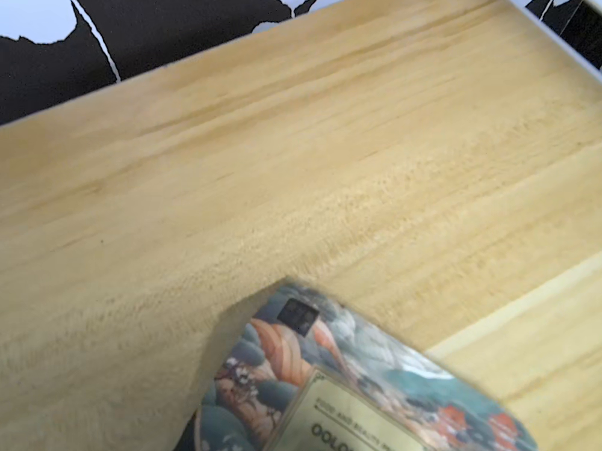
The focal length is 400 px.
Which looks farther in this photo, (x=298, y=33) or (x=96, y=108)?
(x=298, y=33)

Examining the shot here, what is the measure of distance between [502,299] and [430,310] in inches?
0.85

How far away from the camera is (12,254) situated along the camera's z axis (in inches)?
4.87

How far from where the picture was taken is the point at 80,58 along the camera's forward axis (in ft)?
1.231

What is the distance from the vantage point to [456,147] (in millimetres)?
150

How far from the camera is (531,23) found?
0.183 metres

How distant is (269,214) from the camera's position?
0.438ft

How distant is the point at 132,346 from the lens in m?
0.111

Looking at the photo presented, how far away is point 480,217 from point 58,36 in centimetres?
37.8

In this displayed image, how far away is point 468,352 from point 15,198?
15.2 centimetres

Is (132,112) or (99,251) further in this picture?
(132,112)

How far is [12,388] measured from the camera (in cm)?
10.4

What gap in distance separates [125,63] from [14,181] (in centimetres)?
30.5

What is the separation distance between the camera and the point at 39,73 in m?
0.367

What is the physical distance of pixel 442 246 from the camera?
0.428 feet

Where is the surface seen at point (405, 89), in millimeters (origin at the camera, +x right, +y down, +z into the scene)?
(39, -48, 162)

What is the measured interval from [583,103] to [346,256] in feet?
0.356

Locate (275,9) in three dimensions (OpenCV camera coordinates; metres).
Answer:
(-0.029, -0.208, 0.436)

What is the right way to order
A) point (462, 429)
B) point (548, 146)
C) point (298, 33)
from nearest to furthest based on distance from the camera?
point (462, 429) < point (548, 146) < point (298, 33)

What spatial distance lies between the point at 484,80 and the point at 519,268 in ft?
0.243

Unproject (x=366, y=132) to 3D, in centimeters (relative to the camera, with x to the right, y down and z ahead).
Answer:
(2.3, -3.1, 15.2)

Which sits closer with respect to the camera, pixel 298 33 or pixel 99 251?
pixel 99 251

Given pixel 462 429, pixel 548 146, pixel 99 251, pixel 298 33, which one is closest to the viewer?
pixel 462 429
